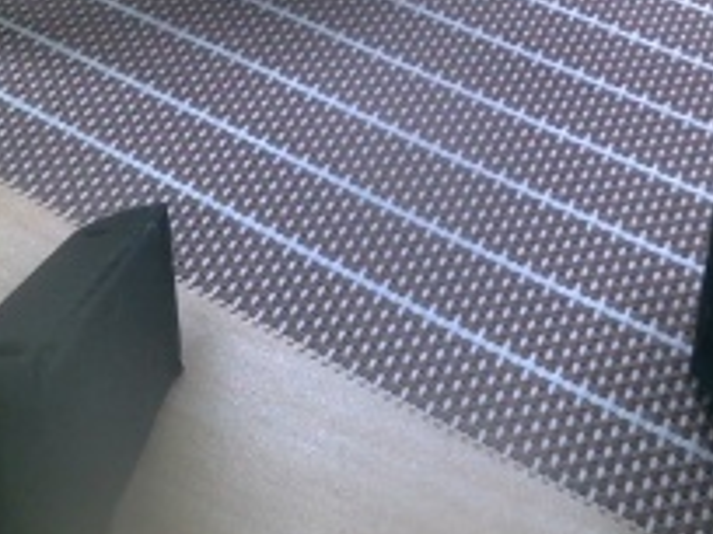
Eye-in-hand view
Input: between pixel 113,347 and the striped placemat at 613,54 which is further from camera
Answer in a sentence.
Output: For pixel 113,347 versus the striped placemat at 613,54, the deeper object is the striped placemat at 613,54.
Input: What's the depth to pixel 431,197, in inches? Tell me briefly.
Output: The distance between the lens and pixel 431,197 is 4.6 inches.
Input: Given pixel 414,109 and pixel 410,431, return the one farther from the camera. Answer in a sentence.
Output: Between pixel 414,109 and pixel 410,431, the object deeper in the scene is pixel 414,109.
